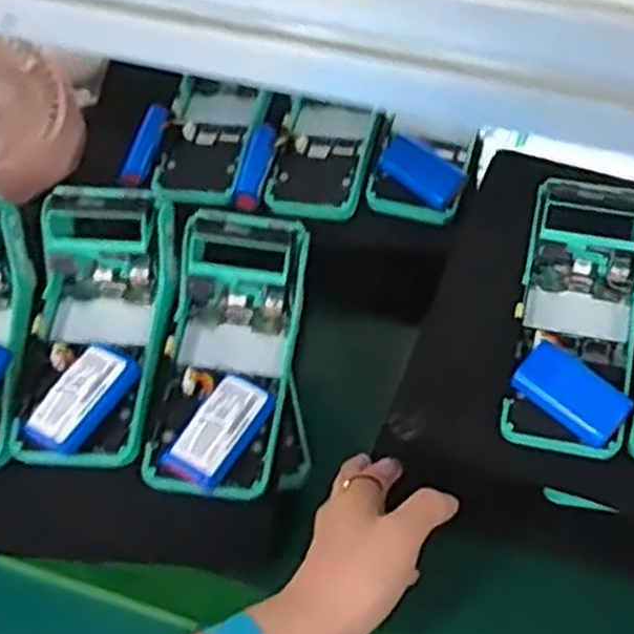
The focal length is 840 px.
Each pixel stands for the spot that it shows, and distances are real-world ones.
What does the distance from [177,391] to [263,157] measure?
0.778ft

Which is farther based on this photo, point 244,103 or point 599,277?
point 244,103

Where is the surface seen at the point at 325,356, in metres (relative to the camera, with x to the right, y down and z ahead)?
(0.009, 0.033, 0.708)

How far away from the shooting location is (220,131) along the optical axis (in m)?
0.742

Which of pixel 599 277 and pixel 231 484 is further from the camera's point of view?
pixel 599 277

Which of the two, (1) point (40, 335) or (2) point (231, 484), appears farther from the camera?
(1) point (40, 335)

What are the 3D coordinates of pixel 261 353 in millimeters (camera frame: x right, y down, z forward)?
(-35, 24, 556)

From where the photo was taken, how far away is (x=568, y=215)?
1.745 ft

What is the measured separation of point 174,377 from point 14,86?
0.384 metres

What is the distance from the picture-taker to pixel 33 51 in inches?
30.28

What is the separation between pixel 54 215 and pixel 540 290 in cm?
31.6

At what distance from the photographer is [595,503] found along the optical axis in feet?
1.735

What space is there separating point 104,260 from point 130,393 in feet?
0.298

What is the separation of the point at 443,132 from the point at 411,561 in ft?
1.270

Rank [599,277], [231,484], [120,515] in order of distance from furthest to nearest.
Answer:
[120,515], [599,277], [231,484]

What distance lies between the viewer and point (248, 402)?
502mm

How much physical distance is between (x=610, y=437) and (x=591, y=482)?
0.192ft

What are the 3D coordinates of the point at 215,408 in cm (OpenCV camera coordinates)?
(-5.8, 5.4, 49.8)

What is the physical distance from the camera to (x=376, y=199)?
668 millimetres

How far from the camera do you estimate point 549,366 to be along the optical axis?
500 mm

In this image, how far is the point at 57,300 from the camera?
569 millimetres

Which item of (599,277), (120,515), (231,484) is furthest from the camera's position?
(120,515)

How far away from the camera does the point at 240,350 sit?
554mm
